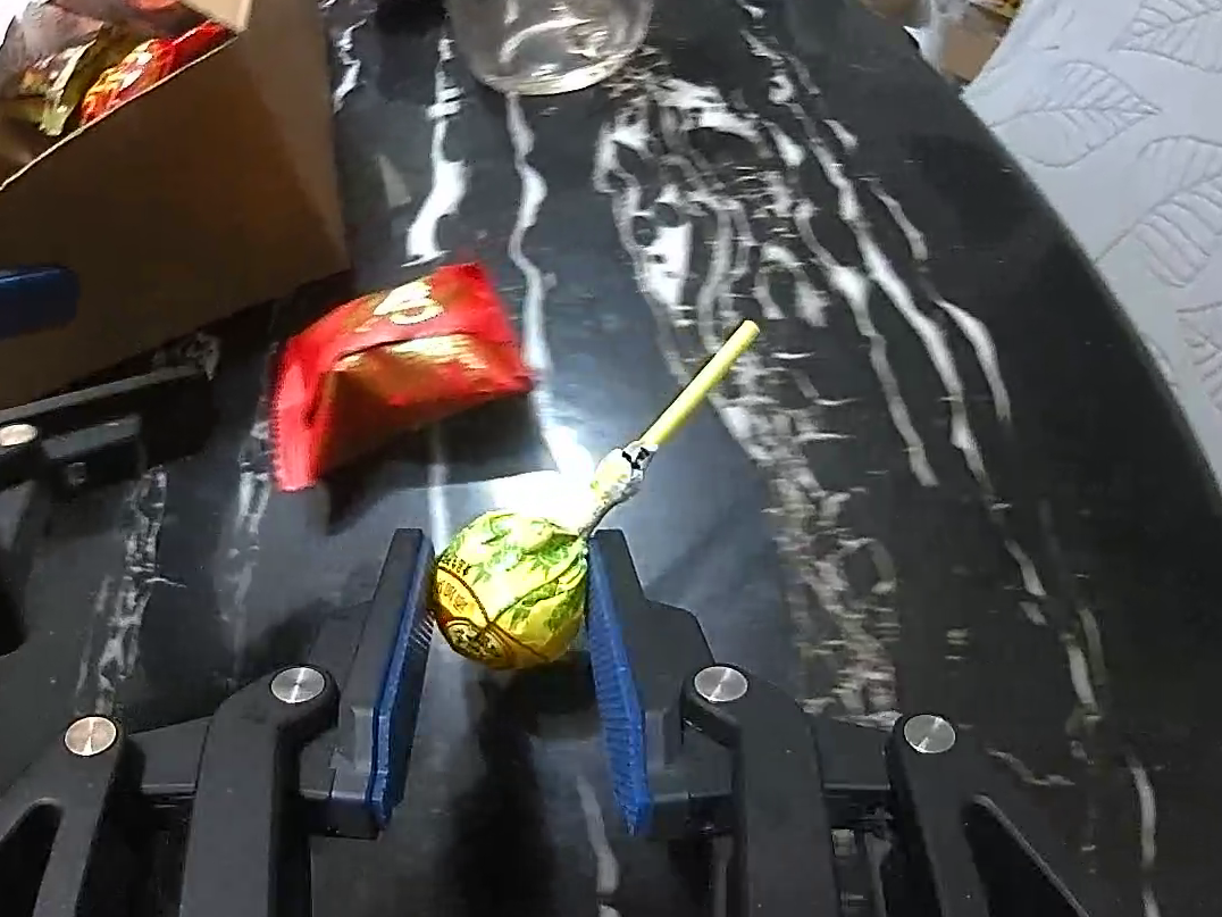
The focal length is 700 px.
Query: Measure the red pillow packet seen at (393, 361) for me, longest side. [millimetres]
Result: 65 millimetres
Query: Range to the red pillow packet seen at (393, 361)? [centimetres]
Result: 16.2 centimetres
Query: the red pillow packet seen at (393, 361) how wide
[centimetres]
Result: 3.5 centimetres
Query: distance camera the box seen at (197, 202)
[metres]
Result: 0.188 metres
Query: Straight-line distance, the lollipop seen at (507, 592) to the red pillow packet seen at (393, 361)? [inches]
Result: 2.8 inches
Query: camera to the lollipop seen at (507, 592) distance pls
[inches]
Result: 4.2 inches
